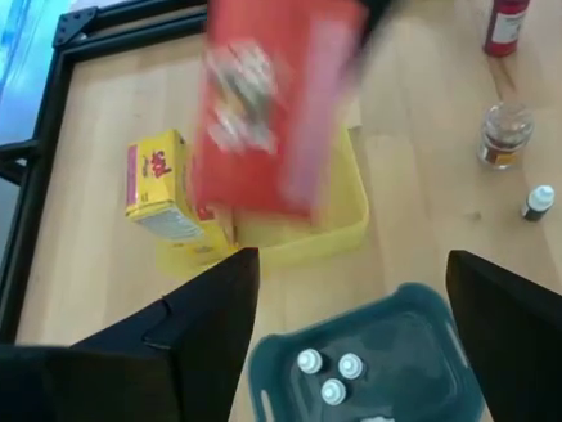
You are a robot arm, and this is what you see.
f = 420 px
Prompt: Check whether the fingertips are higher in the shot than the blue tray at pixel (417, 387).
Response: Yes.

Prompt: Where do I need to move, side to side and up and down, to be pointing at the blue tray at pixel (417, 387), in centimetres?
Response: 7.1 cm to the right and 20.0 cm down should do it.

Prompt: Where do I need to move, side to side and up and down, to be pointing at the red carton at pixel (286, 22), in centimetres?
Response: 1.8 cm to the left and 6.1 cm up should do it.

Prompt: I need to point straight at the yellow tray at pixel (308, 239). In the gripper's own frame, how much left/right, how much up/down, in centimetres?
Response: In gripper coordinates, pointing the fingers straight at the yellow tray at pixel (308, 239) calls for a shift of 1.5 cm to the left and 9.2 cm down.

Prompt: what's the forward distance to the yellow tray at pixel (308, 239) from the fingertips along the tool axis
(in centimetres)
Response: 20.4 cm or so.

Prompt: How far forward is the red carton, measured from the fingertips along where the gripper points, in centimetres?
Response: Looks like 3.3 cm.

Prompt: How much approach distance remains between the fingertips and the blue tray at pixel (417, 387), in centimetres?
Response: 15.9 cm.

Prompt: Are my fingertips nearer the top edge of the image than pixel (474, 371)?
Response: Yes.

